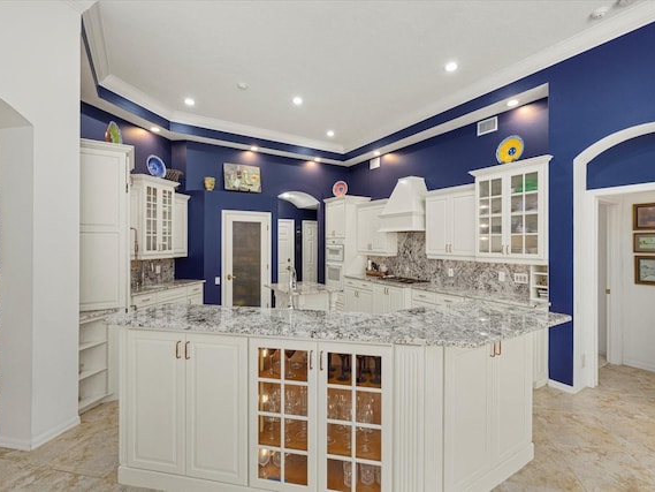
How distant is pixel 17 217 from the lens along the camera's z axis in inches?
101

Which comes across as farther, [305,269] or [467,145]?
[305,269]

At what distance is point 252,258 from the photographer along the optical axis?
20.9 ft

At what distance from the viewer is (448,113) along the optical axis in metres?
4.65

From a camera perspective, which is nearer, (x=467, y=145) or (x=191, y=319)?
(x=191, y=319)

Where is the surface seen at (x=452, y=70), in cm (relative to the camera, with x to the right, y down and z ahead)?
(147, -205, 383)

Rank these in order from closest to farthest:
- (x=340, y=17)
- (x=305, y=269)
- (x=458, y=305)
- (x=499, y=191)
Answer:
1. (x=458, y=305)
2. (x=340, y=17)
3. (x=499, y=191)
4. (x=305, y=269)

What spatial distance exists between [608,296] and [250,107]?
18.3 feet

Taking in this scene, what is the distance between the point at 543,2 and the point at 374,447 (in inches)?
143

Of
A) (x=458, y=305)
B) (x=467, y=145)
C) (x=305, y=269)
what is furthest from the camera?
(x=305, y=269)

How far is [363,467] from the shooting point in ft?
6.04

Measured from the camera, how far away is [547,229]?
3474mm

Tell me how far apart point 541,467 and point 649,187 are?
2604 mm

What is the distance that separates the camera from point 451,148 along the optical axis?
16.5 feet

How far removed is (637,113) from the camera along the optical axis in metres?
2.80

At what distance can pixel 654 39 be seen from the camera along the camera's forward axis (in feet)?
8.83

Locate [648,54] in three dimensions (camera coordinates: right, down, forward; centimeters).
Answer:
(275, -164, 273)

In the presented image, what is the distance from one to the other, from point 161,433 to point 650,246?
17.2ft

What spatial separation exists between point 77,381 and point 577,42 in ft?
18.0

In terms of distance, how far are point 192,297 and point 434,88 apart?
15.4 feet

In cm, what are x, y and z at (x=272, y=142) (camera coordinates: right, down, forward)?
(-102, -194, 629)

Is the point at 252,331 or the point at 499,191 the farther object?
the point at 499,191

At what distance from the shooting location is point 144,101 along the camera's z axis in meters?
4.77
